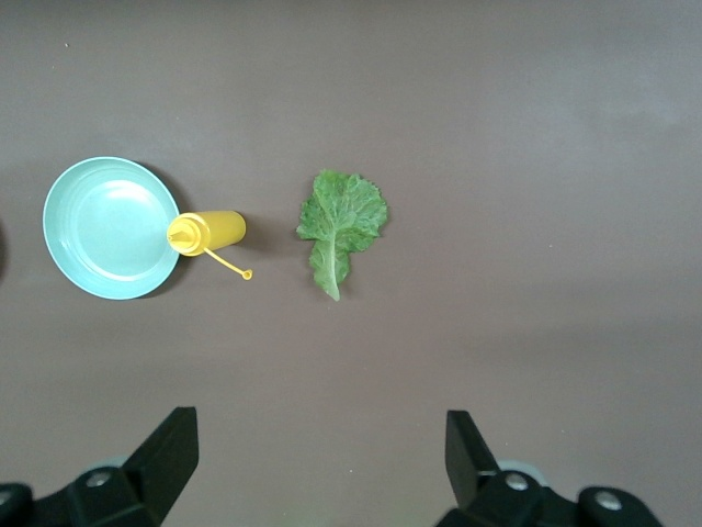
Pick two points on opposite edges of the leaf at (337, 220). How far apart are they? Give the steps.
Actual span ≈ 13.7 cm
Edges: (310, 264), (364, 179)
Span in the image = sqrt((364 - 310)^2 + (264 - 179)^2) = 101 px
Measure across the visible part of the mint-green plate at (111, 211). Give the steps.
Actual span ≈ 19.8 cm
Edges: (110, 157), (110, 298)
Span in the image = 298 - 157 = 141 px
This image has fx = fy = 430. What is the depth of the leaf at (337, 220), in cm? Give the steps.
Depth = focal length * actual span / span in the image = 430 * 13.7 / 101 = 58.3 cm
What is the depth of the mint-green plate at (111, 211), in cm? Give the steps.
Depth = focal length * actual span / span in the image = 430 * 19.8 / 141 = 60.4 cm
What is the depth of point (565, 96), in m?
0.546
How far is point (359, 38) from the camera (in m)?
0.552
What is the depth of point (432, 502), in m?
0.650
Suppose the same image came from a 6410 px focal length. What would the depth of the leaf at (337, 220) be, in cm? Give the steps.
Depth = focal length * actual span / span in the image = 6410 * 13.7 / 101 = 869.5 cm
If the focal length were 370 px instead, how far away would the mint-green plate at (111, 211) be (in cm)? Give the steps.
Depth = focal length * actual span / span in the image = 370 * 19.8 / 141 = 52.0 cm
